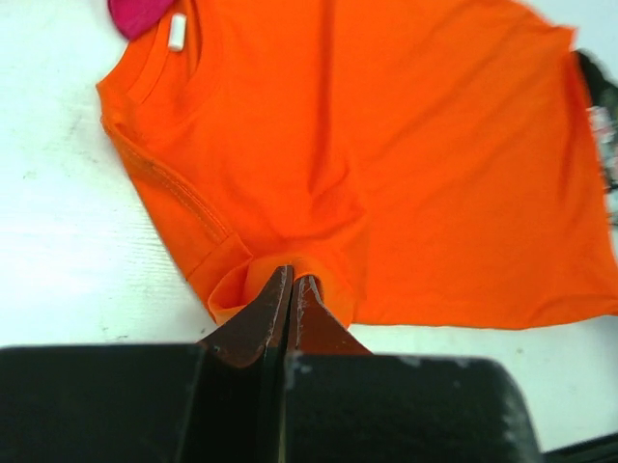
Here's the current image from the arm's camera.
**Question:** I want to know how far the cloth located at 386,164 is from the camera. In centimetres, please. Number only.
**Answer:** 35.5

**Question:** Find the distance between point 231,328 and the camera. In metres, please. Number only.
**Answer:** 0.087

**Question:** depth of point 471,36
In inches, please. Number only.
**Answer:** 17.3

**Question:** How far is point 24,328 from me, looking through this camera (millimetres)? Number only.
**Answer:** 224

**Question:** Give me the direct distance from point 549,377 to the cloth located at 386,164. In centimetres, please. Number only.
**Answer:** 30.8

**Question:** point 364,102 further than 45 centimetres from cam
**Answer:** No

